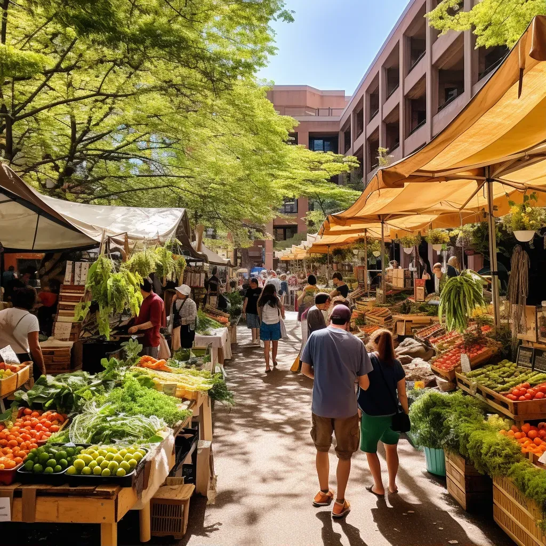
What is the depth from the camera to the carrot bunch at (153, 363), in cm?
582.4
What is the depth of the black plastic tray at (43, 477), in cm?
309.0
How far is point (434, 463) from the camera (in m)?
5.027
